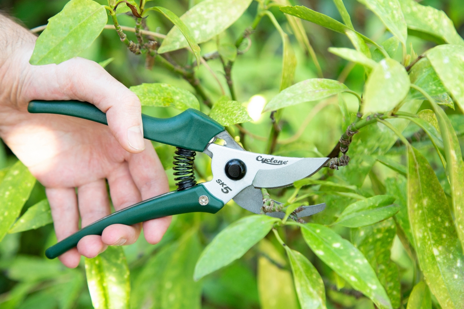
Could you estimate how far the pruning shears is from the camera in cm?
32.1 cm
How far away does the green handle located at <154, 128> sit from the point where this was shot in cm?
31.1 cm
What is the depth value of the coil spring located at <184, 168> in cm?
32.9 cm
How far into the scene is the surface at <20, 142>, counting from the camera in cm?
37.7 cm
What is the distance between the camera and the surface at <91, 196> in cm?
38.3 cm
